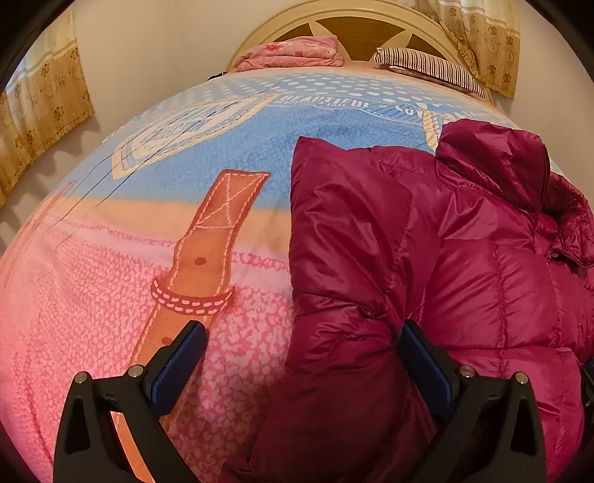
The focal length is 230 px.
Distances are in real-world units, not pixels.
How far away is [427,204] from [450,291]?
0.054 metres

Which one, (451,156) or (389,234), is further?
(451,156)

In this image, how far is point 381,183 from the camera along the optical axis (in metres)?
0.100

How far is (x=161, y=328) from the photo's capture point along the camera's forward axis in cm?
11.3

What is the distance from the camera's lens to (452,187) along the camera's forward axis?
133mm

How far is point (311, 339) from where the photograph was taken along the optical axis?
81mm

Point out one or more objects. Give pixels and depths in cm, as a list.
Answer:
- folded sleeve [334, 222]: 8.9 cm
- bed cover [111, 260]: 14.7 cm

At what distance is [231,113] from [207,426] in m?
0.420

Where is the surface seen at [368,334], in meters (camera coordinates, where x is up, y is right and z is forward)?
(-0.030, 0.027, 0.082)

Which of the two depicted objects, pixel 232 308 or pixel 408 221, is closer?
pixel 408 221

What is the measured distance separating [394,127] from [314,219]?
27.7 centimetres

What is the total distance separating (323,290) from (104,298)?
0.162 meters

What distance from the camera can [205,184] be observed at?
7.72 inches

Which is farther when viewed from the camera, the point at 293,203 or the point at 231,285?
the point at 231,285

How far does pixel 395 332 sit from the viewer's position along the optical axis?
0.298ft

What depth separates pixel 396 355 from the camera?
0.296ft

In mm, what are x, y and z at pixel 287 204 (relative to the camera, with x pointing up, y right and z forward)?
(39, -8, 171)

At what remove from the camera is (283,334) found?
0.111 meters
